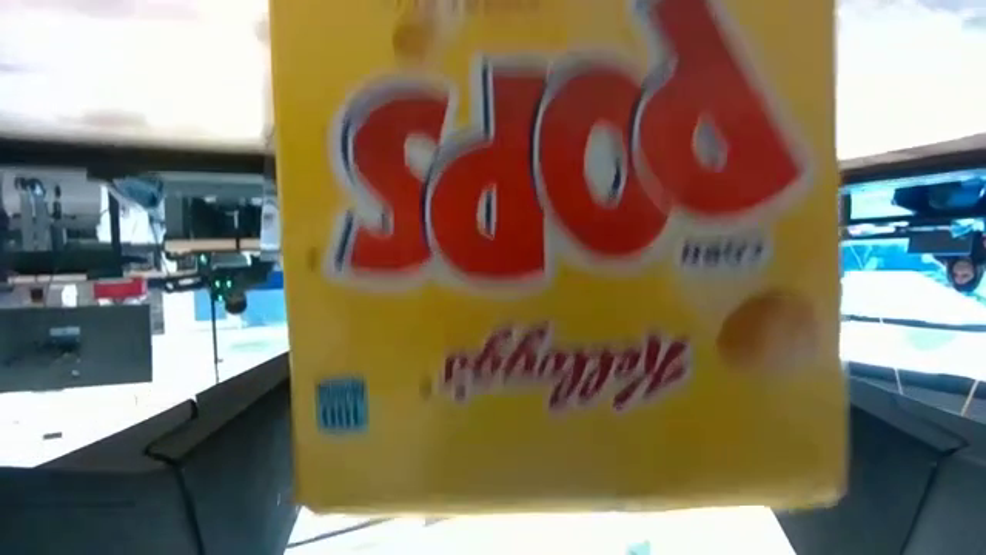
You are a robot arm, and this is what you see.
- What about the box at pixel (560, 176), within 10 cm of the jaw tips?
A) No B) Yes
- B
